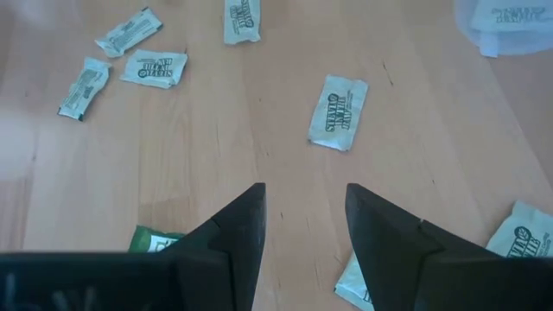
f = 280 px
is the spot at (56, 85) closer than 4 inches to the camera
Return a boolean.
false
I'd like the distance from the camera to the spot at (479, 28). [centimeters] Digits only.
21.8
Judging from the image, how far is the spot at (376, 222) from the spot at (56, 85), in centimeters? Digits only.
30.9
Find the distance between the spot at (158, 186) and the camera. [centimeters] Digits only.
21.5
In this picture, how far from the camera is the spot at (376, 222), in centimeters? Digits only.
7.9
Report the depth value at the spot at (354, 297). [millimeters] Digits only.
172
